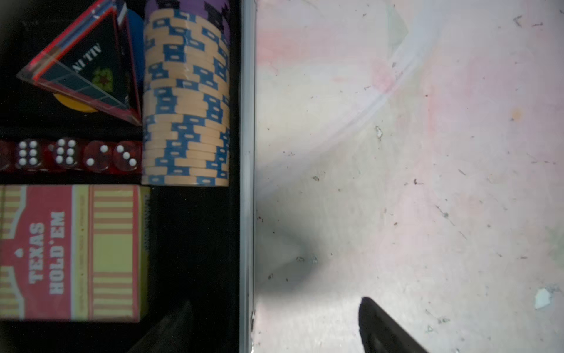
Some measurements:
> how far do the fingers have to go forward to get to the card box @ (70, 254)
0.7 centimetres forward.
> How far do I shift left or right to line up with the card box @ (70, 254)?
Just about 9.8 centimetres left.
